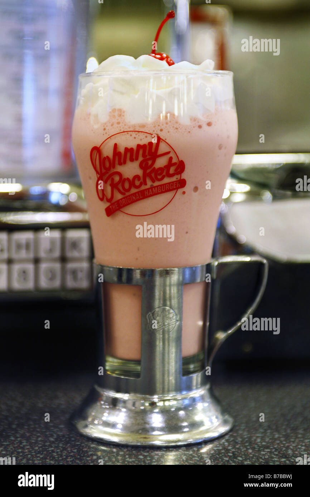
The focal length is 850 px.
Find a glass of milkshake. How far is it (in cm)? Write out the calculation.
Position in the image: (153, 211)
Edge pixels: (150, 444), (155, 53)
Size in pixels = sqrt((155 - 150)^2 + (444 - 53)^2) = 391 px
True size ≈ 21.2 cm
Depth = focal length * true size / size in pixels = 850 * 21.2 / 391 = 46.1 cm
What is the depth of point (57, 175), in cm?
57.6
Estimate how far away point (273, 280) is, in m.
0.551
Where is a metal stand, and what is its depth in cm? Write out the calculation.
Position in the image: (161, 369)
Edge pixels: (140, 443), (186, 267)
Size in pixels = sqrt((186 - 140)^2 + (443 - 267)^2) = 182 px
True size ≈ 10.1 cm
Depth = focal length * true size / size in pixels = 850 * 10.1 / 182 = 47.2 cm
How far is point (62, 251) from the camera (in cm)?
54.9
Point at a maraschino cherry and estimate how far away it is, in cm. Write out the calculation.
Position in the image: (160, 53)
Edge pixels: (160, 60), (169, 10)
Size in pixels = sqrt((169 - 160)^2 + (60 - 10)^2) = 51 px
True size ≈ 2.8 cm
Depth = focal length * true size / size in pixels = 850 * 2.8 / 51 = 46.7 cm
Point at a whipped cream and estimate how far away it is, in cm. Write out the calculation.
Position in the image: (155, 89)
Edge pixels: (80, 89), (233, 89)
Size in pixels = 233 - 80 = 153 px
True size ≈ 8.1 cm
Depth = focal length * true size / size in pixels = 850 * 8.1 / 153 = 45.0 cm
